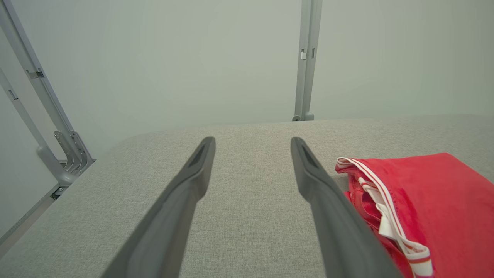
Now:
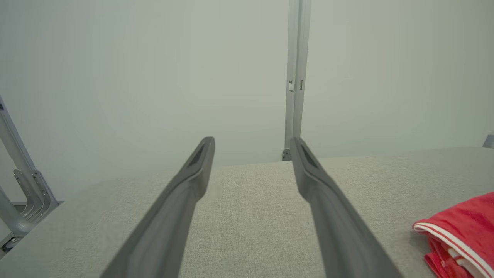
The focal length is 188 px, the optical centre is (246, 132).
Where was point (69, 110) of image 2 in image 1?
[101, 77]
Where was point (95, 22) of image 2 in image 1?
out of view
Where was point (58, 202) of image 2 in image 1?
[93, 160]
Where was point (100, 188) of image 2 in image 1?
[139, 138]
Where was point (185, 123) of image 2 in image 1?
[204, 89]
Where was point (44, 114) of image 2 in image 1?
[79, 80]
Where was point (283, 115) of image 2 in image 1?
[295, 83]
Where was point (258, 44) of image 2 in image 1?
[273, 12]
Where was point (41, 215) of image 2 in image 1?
[80, 170]
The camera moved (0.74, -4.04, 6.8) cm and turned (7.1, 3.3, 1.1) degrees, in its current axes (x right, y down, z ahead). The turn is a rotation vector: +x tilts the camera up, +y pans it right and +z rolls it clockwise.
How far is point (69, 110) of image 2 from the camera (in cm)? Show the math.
Match in image 1: (101, 77)
Lens distortion: too large to triangulate
Estimated depth ~ 62.2 cm
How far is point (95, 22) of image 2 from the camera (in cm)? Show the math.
Match in image 1: out of view, so can't triangulate
Estimated depth ~ 53.0 cm
